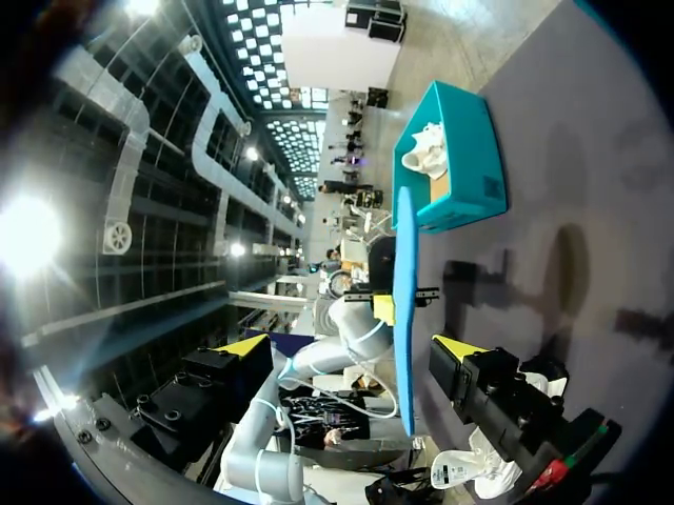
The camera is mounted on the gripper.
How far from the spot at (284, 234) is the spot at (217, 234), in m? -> around 2.386 m
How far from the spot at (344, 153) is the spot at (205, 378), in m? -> around 7.284 m
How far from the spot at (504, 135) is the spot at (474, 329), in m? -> around 0.433 m
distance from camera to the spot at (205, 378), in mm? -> around 63 mm
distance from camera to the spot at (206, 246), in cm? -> around 553.6 cm
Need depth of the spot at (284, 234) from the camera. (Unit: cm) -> around 745.3 cm
